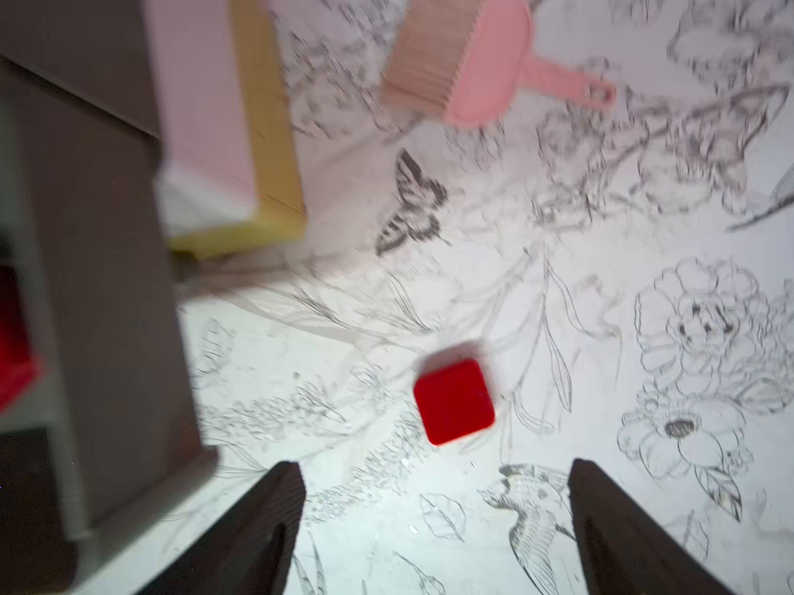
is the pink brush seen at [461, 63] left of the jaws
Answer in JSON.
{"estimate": false}
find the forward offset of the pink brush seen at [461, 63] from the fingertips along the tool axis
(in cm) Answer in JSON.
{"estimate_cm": 28.0}
